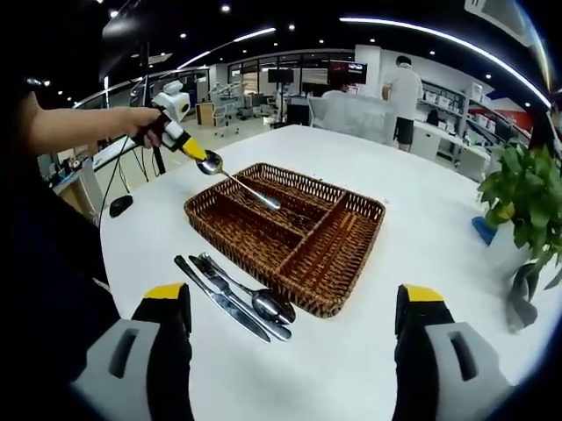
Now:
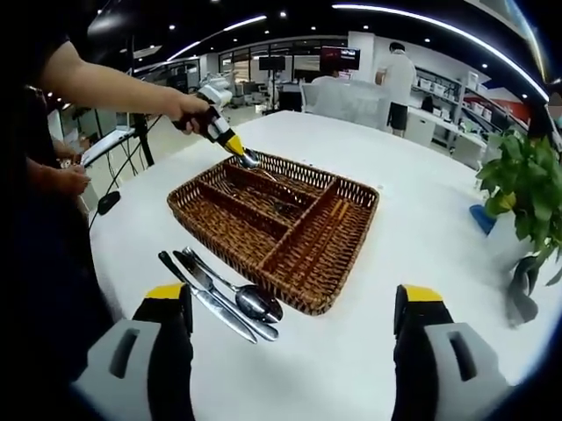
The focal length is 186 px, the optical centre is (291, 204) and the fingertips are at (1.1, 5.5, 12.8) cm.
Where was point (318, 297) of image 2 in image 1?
[330, 299]
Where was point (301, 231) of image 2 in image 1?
[313, 241]
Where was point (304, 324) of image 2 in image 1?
[315, 327]
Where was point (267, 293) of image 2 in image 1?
[281, 297]
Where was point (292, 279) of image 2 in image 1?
[305, 284]
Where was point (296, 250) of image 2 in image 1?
[308, 258]
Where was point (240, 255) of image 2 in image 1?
[257, 261]
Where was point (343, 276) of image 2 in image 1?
[352, 282]
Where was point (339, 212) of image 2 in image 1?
[347, 224]
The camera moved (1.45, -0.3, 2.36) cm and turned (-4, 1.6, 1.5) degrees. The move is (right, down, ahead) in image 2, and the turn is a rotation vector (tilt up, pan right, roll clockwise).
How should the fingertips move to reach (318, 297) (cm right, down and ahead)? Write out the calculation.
Same point in image 1: (330, 299)
Lens distortion: too large to triangulate
Depth by eye ~ 22.9 cm
Right of the camera ~ 3.7 cm
Down from the camera ~ 12.7 cm
From the fingertips = (right, down, depth) - fingertips = (3.7, 12.7, 22.9) - (1.1, 5.5, 12.8) = (2.6, 7.2, 10.1) cm
Would closing now pinch that exact spot? no
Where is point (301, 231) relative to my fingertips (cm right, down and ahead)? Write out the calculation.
Same point in image 1: (313, 241)
Lens distortion: small
Corrected for the turn = (313, 241) rotated by (4, -1.6, -1.5) degrees = (308, 227)
Parallax in x = 308 - 301 = 7 px, too small to triangulate
Depth by eye ~ 30.0 cm
Right of the camera ~ 1.7 cm
Down from the camera ~ 4.5 cm
From the fingertips = (right, down, depth) - fingertips = (1.7, 4.5, 30.0) - (1.1, 5.5, 12.8) = (0.6, -1.0, 17.2) cm
Would closing now pinch that exact spot? no
